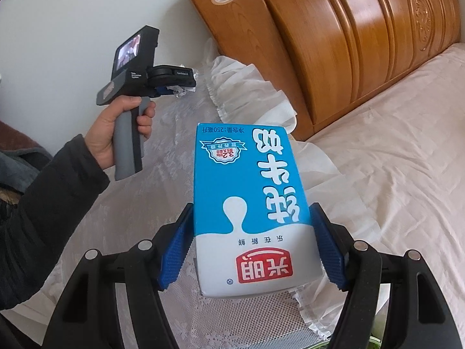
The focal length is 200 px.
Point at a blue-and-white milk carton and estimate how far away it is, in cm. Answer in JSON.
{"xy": [250, 195], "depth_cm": 10.2}
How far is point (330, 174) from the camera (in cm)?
18.2
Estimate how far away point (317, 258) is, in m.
0.087
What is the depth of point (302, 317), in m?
0.130
